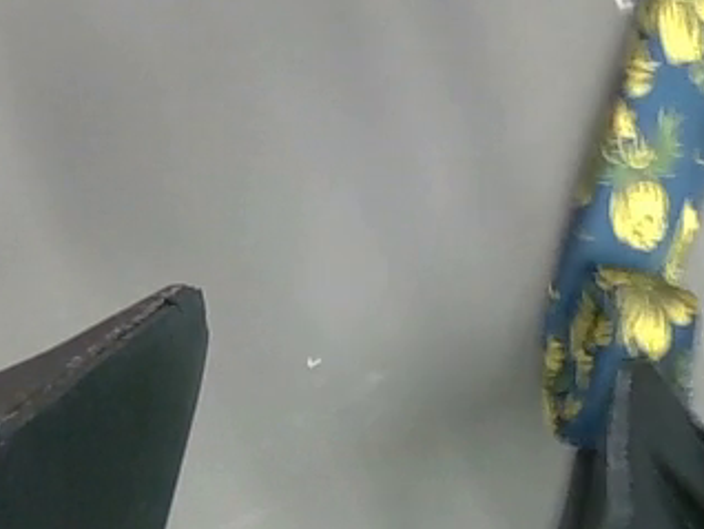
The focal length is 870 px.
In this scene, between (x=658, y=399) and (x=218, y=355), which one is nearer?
(x=658, y=399)

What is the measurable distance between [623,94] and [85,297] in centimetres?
18.4

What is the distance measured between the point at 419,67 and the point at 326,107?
32 mm

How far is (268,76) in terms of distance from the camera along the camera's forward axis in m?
0.270

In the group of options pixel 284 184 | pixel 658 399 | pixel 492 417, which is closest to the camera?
pixel 658 399

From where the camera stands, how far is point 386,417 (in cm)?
29.7

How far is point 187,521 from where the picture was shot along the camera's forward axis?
29.9cm

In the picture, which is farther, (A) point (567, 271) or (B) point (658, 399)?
(A) point (567, 271)

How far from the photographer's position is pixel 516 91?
277 mm

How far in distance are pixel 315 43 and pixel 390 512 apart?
160mm

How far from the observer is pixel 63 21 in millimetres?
260

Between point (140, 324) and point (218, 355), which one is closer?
point (140, 324)

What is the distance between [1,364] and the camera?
0.281 m

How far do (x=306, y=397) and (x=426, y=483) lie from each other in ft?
0.173

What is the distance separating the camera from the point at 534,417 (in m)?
0.303

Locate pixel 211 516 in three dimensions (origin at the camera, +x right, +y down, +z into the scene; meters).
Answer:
(-0.046, 0.083, 0.299)

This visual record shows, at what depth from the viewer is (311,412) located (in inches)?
11.60

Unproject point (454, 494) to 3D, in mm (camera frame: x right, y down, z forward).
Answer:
(36, 80, 306)

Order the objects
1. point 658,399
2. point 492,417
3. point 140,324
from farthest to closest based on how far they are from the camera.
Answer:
point 492,417
point 658,399
point 140,324

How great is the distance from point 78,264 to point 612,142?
0.570ft

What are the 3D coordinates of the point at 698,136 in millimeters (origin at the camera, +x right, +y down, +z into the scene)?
(115, -42, 275)

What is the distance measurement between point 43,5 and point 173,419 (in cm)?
16.8

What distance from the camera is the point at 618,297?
0.888 ft
